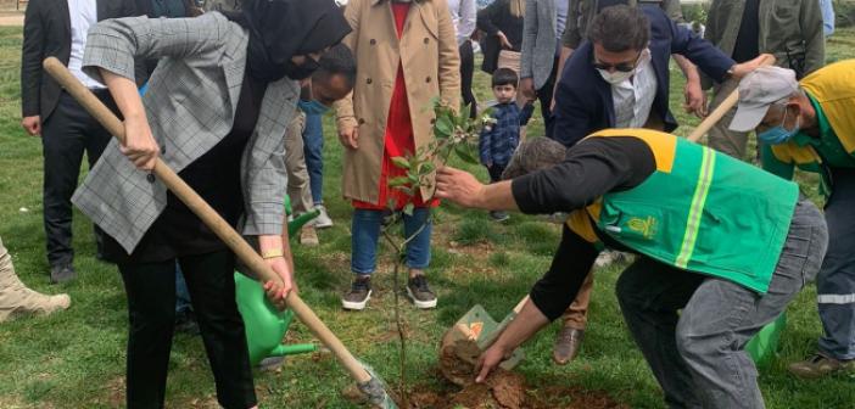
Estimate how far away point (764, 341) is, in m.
3.748
